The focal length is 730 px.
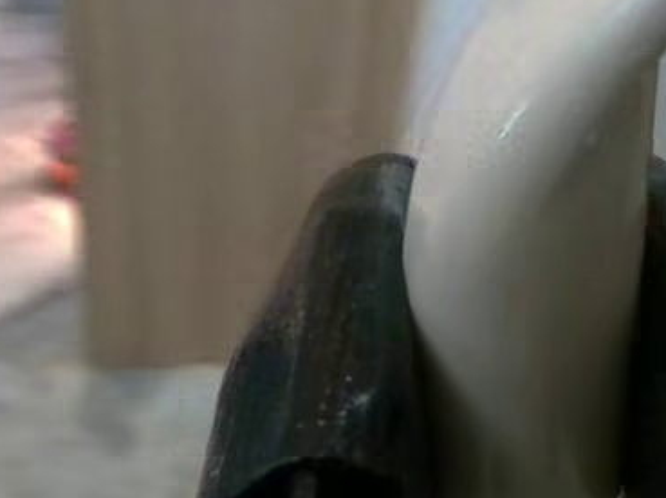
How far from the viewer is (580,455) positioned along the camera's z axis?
6.7 centimetres

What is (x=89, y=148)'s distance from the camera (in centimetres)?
103.8

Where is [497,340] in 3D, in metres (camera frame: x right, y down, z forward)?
(0.014, 0.008, 0.061)

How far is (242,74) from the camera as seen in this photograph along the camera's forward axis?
0.989m

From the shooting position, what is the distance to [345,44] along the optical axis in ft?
3.190

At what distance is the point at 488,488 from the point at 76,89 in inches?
39.65

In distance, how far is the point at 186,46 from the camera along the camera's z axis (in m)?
0.961

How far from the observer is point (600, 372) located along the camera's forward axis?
62 mm

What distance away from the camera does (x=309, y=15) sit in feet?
3.105

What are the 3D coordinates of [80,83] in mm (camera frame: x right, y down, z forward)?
(-328, -218, 980)

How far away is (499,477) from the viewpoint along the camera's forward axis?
67 mm

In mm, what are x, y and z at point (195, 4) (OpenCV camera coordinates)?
(-174, -312, 932)

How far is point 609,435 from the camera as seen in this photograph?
2.63 inches
